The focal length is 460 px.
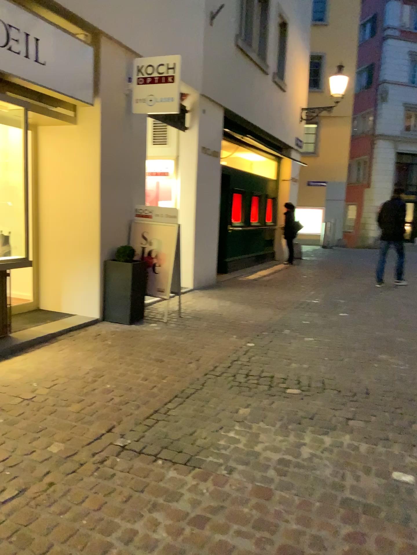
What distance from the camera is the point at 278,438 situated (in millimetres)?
2674

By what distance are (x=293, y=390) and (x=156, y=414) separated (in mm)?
1045

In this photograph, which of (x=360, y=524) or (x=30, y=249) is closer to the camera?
(x=360, y=524)

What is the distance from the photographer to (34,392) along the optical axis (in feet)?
10.6

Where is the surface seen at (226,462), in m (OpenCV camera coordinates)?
(0.10, 1.01, 2.43)

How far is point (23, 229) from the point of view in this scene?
165 inches

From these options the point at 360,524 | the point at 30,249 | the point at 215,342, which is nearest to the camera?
the point at 360,524

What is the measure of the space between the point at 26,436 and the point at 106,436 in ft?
1.51

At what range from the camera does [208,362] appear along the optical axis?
403cm

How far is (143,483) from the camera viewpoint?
87.8 inches

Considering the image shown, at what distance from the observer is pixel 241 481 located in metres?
2.25

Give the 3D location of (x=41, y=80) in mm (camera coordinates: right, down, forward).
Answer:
(-1494, -1720, 4129)

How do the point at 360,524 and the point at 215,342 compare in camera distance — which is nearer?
the point at 360,524

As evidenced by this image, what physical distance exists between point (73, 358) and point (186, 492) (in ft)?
6.89

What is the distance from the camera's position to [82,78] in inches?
182

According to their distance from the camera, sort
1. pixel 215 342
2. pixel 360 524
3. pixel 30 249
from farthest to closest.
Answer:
pixel 215 342 → pixel 30 249 → pixel 360 524

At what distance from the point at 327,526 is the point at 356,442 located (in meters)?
0.78

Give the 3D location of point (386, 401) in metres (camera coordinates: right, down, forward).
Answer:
(1.25, 0.91, 3.21)

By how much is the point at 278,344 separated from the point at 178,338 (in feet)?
3.29

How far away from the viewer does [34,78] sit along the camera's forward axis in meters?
4.04

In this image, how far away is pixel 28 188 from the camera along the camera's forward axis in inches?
164

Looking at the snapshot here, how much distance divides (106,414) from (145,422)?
284 mm
